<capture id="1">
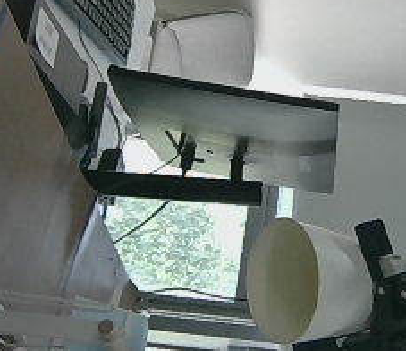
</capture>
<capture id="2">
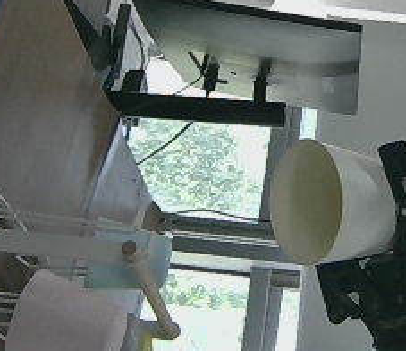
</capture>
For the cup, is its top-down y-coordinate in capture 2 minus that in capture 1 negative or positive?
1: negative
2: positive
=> 1
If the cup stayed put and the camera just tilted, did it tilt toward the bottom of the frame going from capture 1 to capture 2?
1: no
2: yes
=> 2
